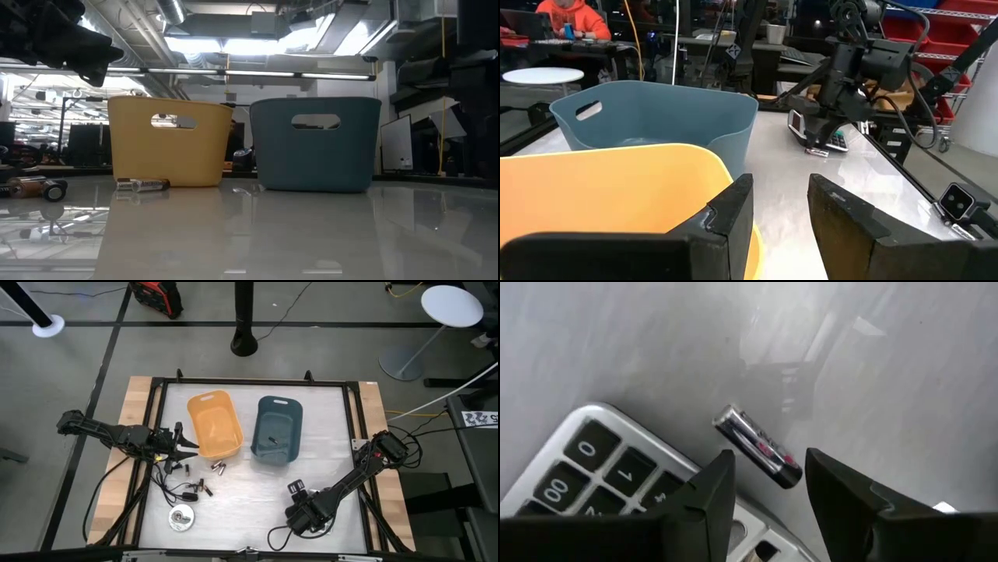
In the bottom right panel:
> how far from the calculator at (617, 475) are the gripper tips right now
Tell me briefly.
Straight-line range from the fingertips to the calculator at (617, 475): 0.062 meters.
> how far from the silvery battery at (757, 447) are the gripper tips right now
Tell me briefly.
Straight-line range from the fingertips to the silvery battery at (757, 447): 0.012 meters.
